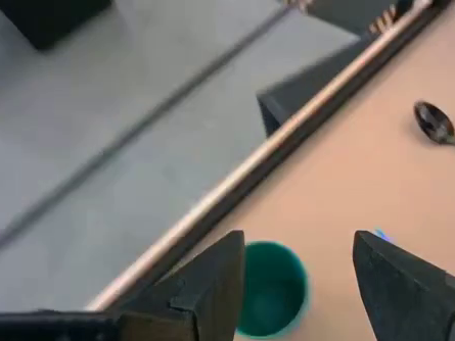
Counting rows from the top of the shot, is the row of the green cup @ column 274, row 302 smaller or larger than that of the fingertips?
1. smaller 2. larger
2.
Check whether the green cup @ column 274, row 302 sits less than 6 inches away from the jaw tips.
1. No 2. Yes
1.
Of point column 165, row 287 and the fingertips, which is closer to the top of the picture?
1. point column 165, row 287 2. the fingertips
2.
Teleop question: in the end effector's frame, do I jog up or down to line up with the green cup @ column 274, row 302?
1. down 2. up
1.
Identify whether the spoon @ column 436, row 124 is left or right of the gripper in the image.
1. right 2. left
1.
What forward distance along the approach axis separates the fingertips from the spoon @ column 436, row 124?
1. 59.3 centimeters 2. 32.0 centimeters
2.
